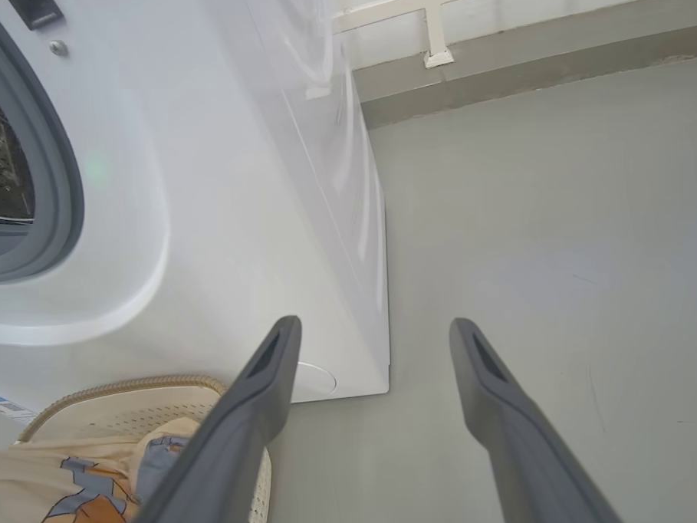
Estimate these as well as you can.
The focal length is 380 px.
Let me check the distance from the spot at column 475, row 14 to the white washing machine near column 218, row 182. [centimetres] Roughly 102.2 cm in a straight line.
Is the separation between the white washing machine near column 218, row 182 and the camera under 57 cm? Yep.
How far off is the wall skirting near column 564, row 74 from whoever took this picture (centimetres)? The depth is 83.6 cm.
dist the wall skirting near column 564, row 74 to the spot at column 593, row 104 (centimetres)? Straight line: 13.4 cm.
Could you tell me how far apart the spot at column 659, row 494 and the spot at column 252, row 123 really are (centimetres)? Straight line: 44.2 cm.
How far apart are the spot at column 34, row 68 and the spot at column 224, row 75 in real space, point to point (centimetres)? Around 11.2 cm, point to point.
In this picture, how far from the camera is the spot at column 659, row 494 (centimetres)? The depth is 31.1 cm.
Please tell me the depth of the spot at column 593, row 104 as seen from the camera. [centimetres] Somewhere near 75.1 cm.
